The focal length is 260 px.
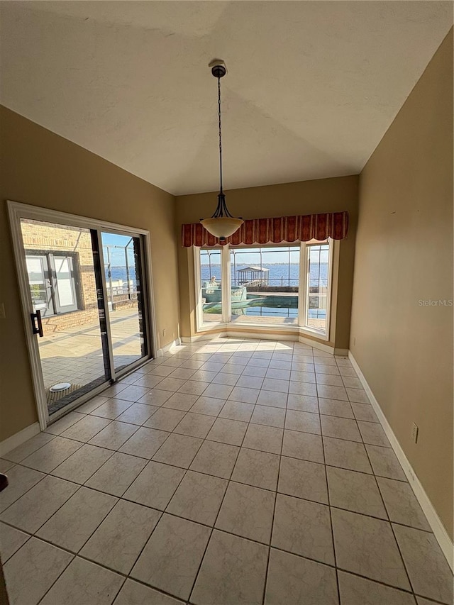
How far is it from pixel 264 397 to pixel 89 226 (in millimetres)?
2742

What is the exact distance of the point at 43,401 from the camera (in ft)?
7.88

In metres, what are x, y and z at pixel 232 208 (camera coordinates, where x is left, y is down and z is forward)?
(-0.09, -1.59, 4.36)

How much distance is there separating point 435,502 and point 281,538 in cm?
91

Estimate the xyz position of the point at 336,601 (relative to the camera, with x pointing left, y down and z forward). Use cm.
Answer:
(-50, 136, 117)

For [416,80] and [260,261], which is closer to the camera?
[416,80]

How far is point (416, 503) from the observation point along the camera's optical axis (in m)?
1.62

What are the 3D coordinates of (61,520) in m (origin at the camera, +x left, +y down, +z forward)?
(1.00, 1.31, 1.55)

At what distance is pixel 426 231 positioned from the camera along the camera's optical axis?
5.54 feet

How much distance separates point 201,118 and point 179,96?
39 centimetres

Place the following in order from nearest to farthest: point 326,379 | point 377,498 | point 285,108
point 377,498 < point 285,108 < point 326,379

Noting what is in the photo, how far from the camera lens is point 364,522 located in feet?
4.95

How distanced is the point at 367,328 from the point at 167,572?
9.13 feet

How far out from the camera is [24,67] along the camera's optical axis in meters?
1.82

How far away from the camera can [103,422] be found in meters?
2.51

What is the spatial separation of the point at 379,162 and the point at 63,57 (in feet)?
9.65

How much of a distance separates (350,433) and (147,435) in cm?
181

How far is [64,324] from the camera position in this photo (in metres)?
2.93

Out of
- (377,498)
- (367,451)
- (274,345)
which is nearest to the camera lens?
(377,498)

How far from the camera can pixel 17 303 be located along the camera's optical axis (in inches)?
85.0

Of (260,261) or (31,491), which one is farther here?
(260,261)

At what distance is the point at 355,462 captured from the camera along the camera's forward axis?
1.95m

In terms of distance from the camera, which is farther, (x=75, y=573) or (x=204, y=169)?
(x=204, y=169)
